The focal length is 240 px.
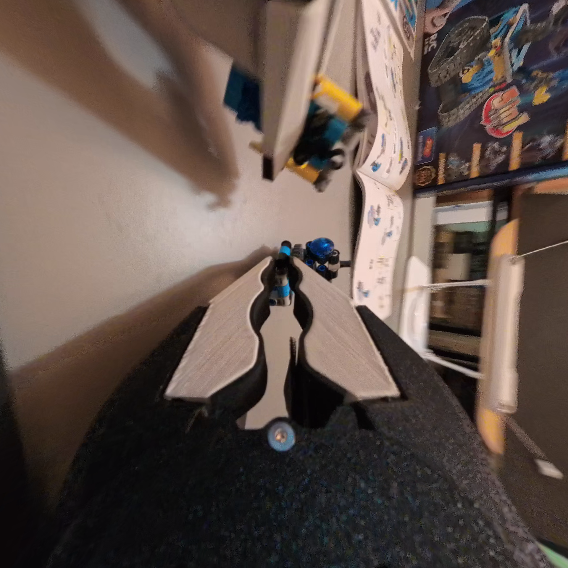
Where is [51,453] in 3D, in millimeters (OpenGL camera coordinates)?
(-91, -66, -93)

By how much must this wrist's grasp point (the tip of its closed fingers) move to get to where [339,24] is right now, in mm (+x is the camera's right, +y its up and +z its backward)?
(50, 216, -60)

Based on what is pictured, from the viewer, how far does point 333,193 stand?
22.9 cm

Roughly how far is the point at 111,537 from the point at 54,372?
81 mm

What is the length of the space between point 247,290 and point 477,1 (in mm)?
552

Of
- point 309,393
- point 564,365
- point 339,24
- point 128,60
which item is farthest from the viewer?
point 564,365

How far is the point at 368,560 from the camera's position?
0.121ft

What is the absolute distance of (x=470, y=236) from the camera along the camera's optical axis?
3.44m

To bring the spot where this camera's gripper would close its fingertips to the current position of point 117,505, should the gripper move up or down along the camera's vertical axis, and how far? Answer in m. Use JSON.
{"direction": "down", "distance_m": 0.054}

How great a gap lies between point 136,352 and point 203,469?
8.5cm

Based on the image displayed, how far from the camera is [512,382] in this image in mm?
310

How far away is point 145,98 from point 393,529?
161 millimetres

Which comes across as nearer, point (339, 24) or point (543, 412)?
point (339, 24)

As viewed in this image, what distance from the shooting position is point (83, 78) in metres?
0.09

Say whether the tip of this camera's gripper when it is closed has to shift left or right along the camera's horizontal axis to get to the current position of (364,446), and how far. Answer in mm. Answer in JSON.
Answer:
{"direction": "right", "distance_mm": 18}

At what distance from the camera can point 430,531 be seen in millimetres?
39

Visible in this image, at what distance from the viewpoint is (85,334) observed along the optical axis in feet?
0.32

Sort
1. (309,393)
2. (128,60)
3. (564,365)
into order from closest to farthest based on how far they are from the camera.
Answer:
(309,393) < (128,60) < (564,365)

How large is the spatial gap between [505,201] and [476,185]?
133.7 centimetres

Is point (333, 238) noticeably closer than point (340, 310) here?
No

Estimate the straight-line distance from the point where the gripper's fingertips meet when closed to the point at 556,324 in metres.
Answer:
0.39

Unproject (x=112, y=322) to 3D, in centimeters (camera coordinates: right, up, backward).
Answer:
(-7.5, -1.7, -10.4)

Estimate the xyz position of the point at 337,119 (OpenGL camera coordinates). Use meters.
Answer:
(0.024, 0.073, -0.105)

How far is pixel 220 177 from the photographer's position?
138 mm

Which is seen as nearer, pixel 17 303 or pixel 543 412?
pixel 17 303

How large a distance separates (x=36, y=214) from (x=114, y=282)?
34 mm

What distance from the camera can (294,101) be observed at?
90mm
